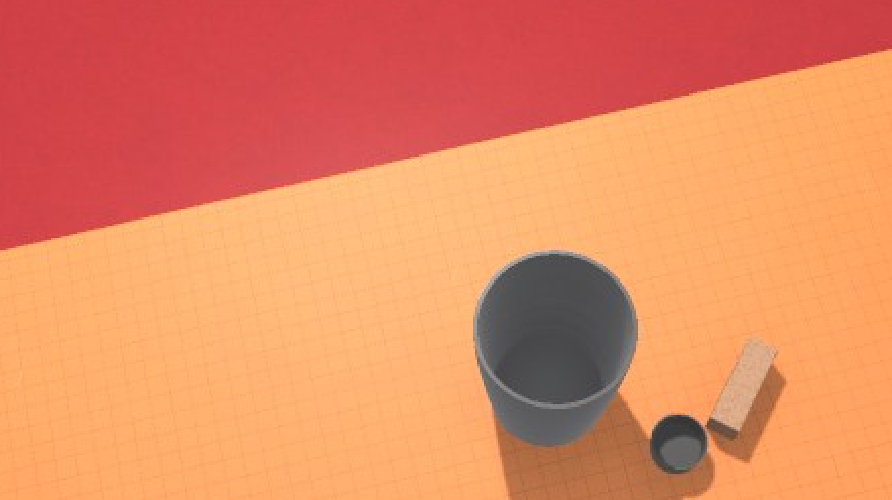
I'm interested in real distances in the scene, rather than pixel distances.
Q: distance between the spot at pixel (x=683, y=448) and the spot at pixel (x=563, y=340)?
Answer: roughly 4 inches
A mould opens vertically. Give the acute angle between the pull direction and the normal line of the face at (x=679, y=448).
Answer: roughly 0°
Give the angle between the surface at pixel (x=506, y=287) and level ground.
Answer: roughly 88°
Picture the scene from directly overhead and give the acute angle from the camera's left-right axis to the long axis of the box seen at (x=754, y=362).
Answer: roughly 61°
